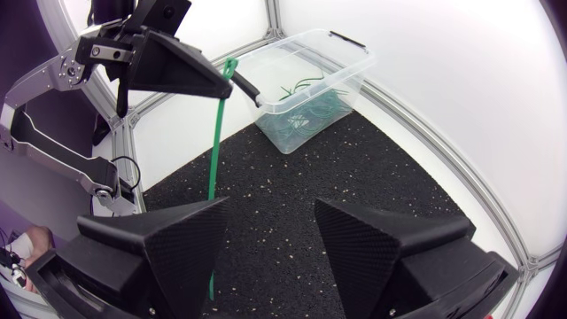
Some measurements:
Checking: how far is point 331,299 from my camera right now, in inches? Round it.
Approximately 11 in.
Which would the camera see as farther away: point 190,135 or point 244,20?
Point 244,20.
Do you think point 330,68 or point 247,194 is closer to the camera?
Point 247,194.
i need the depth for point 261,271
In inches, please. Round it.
Approximately 12 in.
